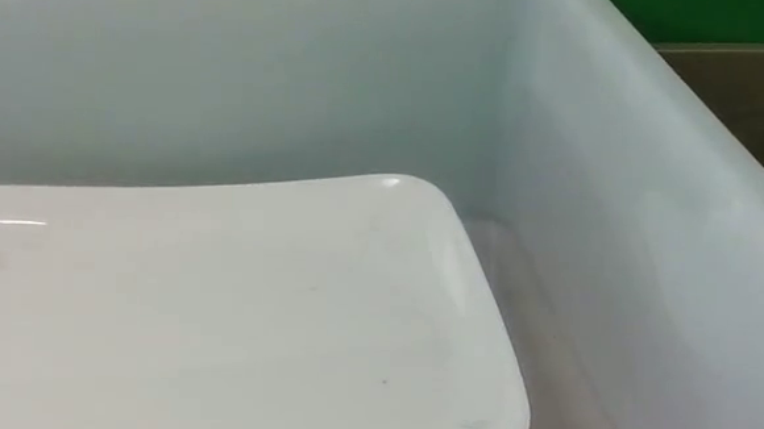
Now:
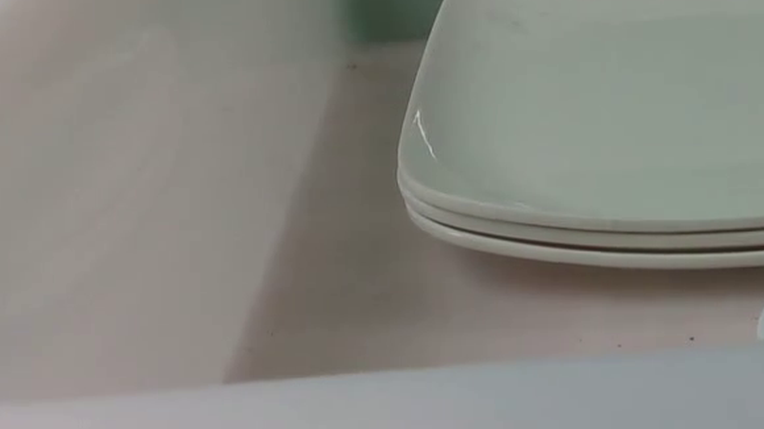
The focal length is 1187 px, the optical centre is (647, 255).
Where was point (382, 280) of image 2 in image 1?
out of view
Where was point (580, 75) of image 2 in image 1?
[64, 328]
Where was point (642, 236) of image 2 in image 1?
out of view
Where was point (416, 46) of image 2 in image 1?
out of view
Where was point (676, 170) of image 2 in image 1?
out of view
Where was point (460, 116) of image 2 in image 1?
out of view
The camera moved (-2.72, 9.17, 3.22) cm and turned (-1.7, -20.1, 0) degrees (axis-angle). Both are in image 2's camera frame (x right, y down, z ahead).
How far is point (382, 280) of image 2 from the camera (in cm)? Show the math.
Same point in image 1: out of view, so can't triangulate
Depth by eye ≈ 42.4 cm
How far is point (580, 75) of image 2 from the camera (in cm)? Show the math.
Same point in image 1: (64, 328)
Lens distortion: small
Corrected for the turn = (64, 328) rotated by (1.7, 20.1, 0) degrees = (521, 287)
Shift in y = 287 − 75 = 212 px
Pixels from centre = 287 − 255 = 32 px
Depth = (focal length × move down − pixels from centre × move ahead) ÷ shift = (1187 × 9.17 − 32 × 3.22) ÷ 212 = (10884.79 − 103.04) ÷ 212 = 10781.75 ÷ 212 = 50.9 cm
